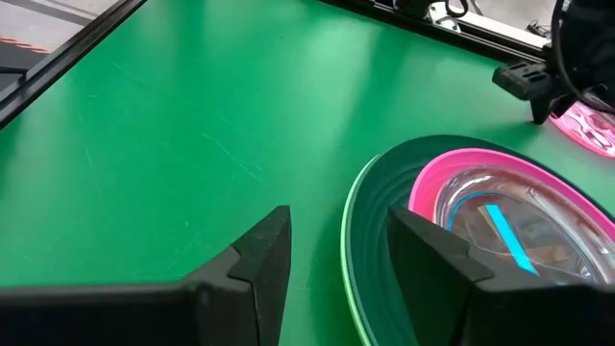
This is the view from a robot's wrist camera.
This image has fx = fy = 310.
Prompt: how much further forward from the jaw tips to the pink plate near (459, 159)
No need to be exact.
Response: 14 cm

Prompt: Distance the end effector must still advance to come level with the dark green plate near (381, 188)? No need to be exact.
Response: 12 cm

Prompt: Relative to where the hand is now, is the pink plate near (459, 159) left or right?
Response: Right

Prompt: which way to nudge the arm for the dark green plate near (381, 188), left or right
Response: Right

